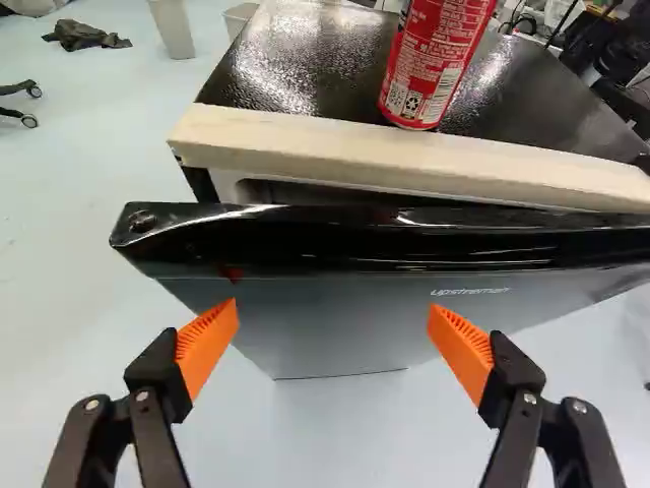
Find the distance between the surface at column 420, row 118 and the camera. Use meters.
I'd say 0.195 meters.
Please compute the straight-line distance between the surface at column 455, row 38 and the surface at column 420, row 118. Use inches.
Approximately 2.1 inches.
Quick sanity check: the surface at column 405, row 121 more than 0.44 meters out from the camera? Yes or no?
No.
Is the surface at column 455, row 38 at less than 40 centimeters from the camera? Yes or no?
Yes.
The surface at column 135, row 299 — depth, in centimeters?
Looks like 86.7 centimeters.
